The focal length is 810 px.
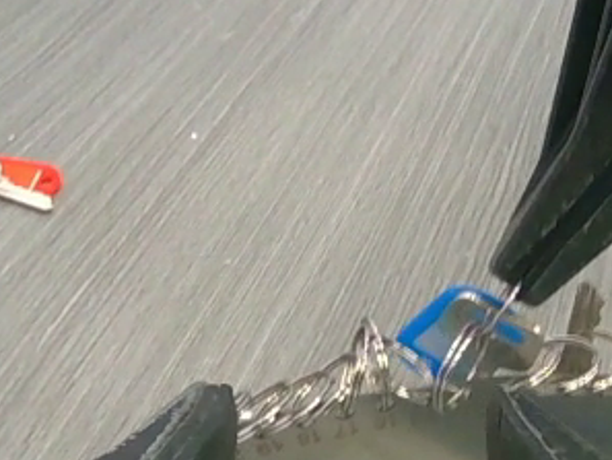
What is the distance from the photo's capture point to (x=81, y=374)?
12.81 inches

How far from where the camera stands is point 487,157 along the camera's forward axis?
42.9 centimetres

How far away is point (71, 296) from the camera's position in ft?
1.161

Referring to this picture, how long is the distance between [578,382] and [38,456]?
0.666ft

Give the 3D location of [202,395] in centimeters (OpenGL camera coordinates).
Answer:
(-1.7, -2.7, -13.4)

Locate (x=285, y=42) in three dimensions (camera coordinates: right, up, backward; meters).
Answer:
(-0.011, 0.111, -0.498)

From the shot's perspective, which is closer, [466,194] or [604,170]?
[604,170]

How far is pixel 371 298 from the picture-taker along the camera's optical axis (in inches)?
14.08

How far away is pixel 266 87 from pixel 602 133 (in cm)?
33.7

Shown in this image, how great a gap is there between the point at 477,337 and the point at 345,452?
43mm

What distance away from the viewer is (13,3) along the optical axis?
0.514 m

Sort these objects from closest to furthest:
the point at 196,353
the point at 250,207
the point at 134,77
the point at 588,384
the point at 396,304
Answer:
the point at 588,384
the point at 196,353
the point at 396,304
the point at 250,207
the point at 134,77

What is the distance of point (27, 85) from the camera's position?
457 mm

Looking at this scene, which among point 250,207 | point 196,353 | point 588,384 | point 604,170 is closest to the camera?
point 604,170

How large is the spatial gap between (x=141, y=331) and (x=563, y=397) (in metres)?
0.203

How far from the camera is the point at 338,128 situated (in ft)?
1.446

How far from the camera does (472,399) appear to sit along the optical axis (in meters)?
0.185

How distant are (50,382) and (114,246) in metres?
0.075

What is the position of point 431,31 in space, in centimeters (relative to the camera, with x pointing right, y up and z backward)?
(7.9, 12.3, -51.4)

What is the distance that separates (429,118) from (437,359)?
0.920ft

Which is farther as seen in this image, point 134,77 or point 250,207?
point 134,77

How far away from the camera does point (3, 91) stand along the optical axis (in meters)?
0.453
